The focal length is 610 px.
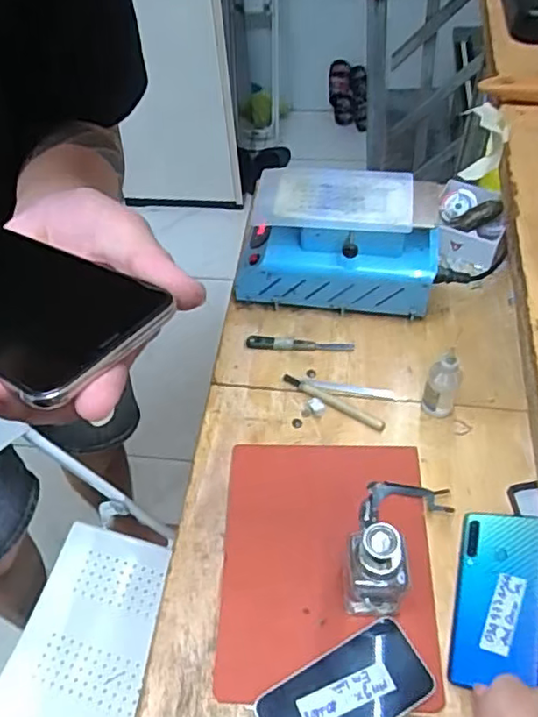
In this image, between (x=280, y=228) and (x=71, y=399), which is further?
(x=280, y=228)

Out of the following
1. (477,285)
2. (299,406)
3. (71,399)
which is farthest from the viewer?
(477,285)

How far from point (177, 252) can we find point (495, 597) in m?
1.425

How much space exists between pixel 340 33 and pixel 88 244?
1805mm

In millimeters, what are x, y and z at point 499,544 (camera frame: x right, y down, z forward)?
(214, 173, 575)

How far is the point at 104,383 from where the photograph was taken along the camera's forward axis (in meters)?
0.222

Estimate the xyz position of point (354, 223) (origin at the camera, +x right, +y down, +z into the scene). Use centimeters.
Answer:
(9.6, -15.2, 68.6)

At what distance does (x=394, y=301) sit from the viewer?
29.26 inches

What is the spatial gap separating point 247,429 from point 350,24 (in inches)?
60.10

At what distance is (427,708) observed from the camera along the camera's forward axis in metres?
0.522

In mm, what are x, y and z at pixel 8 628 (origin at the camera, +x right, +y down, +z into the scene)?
(-539, 557, 1269)

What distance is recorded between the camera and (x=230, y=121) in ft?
6.358

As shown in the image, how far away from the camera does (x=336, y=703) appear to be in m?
0.514

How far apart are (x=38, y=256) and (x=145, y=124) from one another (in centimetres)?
171.0

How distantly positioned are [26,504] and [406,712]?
581 millimetres

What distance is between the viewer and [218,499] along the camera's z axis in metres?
0.640

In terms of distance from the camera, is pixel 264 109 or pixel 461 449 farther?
pixel 264 109

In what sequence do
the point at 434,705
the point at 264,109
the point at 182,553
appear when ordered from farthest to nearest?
the point at 264,109, the point at 182,553, the point at 434,705

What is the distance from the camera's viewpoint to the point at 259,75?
1.969m

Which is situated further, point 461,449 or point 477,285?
point 477,285

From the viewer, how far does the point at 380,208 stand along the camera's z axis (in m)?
0.705

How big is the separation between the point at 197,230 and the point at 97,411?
1.650 metres

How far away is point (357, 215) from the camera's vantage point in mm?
689
